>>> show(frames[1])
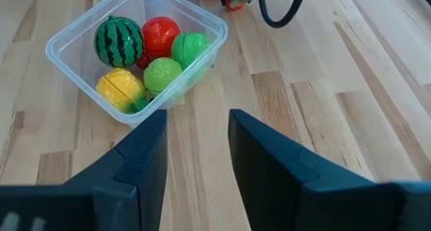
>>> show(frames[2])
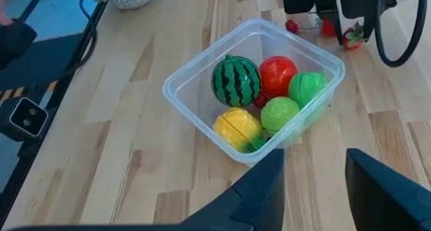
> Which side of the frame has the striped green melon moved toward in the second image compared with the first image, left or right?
right
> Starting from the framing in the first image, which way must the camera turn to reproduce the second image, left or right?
left
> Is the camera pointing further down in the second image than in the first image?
no
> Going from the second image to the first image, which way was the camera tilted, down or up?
down
